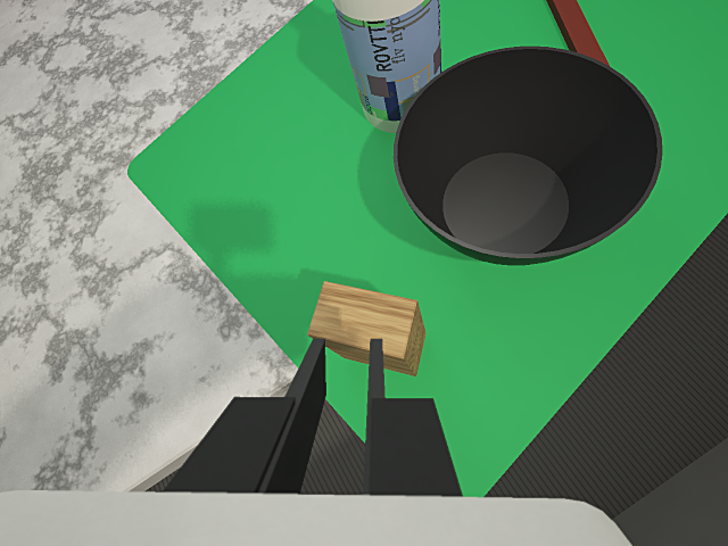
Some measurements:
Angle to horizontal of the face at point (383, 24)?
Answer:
Around 89 degrees.
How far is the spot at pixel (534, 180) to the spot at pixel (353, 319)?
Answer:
Around 0.18 meters.
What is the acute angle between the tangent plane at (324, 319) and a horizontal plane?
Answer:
Around 0 degrees.
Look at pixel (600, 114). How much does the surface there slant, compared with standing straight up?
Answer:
Around 18 degrees.
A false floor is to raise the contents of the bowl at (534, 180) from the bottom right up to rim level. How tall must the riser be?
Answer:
Around 0.07 meters.
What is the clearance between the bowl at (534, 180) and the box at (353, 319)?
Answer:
Around 0.04 meters.
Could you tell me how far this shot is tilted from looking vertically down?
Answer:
Around 23 degrees.
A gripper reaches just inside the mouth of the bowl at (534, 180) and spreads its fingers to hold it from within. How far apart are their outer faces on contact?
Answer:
Around 0.14 meters.
